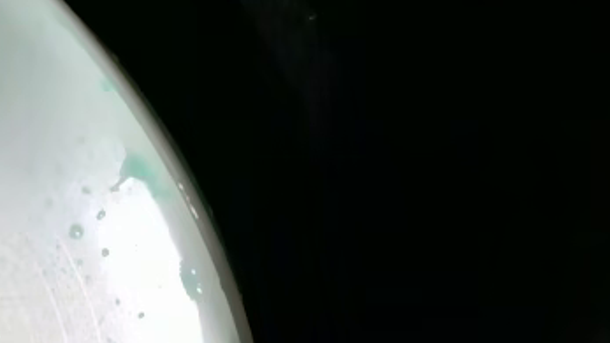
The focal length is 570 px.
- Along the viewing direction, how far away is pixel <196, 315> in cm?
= 9.7
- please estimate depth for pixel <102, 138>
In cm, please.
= 9.3
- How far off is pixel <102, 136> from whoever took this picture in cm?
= 9.3
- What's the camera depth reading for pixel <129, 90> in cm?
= 9.0
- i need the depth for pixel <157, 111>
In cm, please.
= 9.1
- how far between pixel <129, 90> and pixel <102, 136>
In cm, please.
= 0.9
